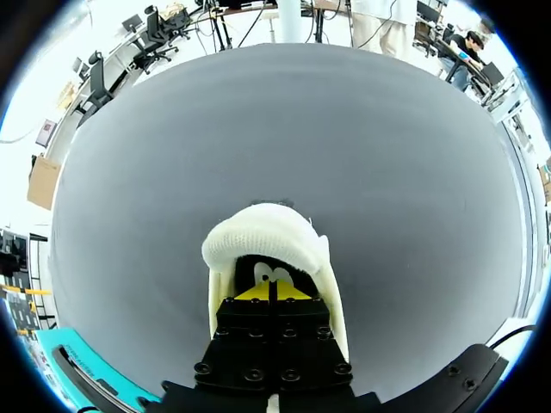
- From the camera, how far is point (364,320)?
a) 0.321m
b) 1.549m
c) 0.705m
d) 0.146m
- d
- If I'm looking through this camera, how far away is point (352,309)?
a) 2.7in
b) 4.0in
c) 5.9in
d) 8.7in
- c
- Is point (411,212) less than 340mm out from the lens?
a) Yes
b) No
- a
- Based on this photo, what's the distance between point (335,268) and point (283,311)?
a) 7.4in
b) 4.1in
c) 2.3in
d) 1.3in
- b
